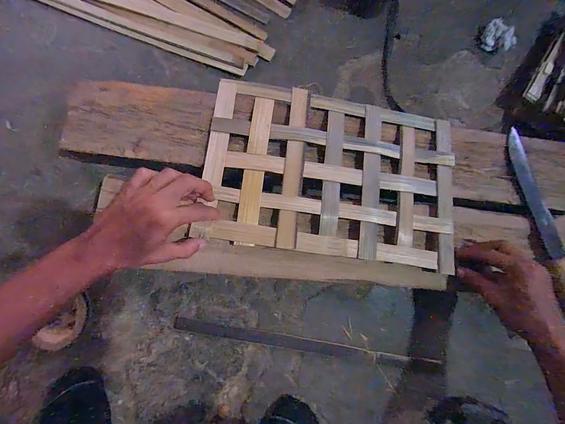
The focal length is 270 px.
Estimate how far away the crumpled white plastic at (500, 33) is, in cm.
47.9
